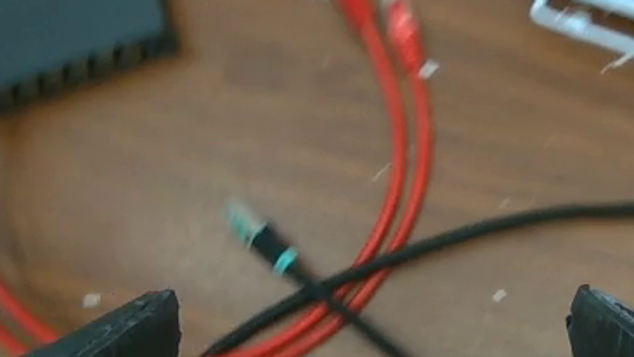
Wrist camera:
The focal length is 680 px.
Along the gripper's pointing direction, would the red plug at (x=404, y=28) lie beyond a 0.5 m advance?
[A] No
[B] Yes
A
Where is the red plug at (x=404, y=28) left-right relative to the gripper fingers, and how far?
0.015 m to the right
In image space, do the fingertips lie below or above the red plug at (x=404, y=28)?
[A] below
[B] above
A
